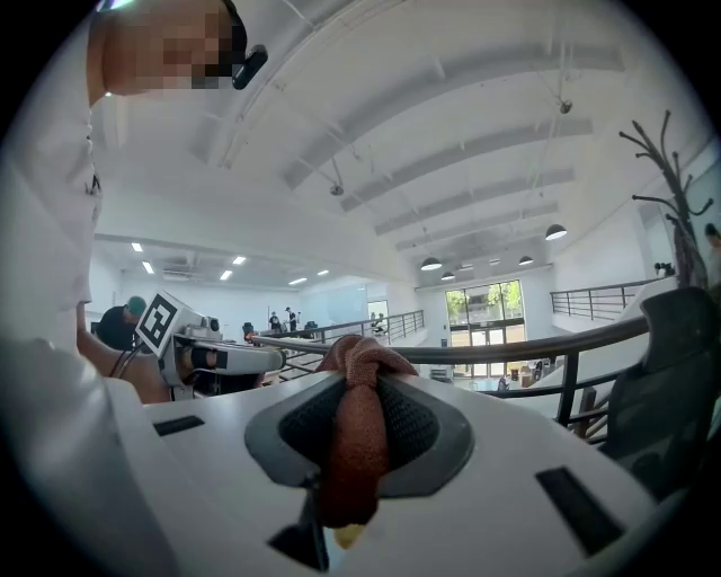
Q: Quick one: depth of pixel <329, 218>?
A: Pixel <329, 218> sits about 147.3 in away.
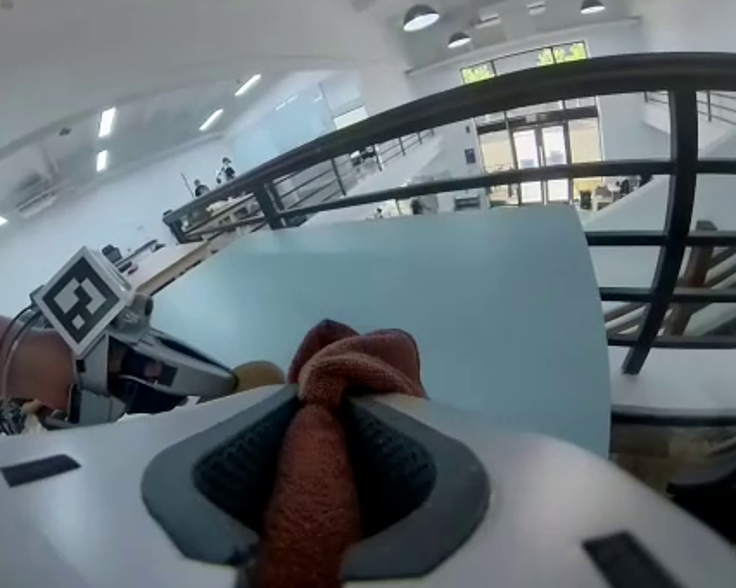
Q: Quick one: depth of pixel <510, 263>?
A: Pixel <510, 263> sits about 15.8 in away.
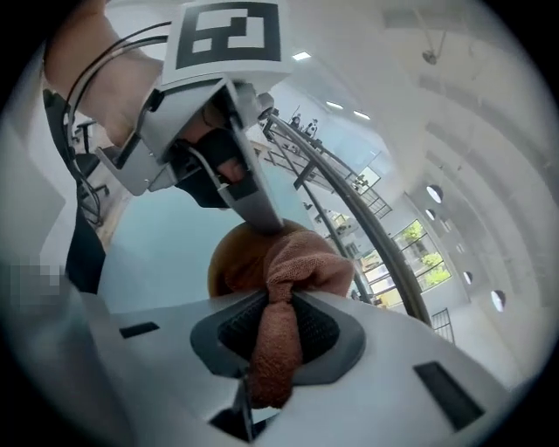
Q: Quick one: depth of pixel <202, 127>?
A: Pixel <202, 127> sits about 2.4 in away.
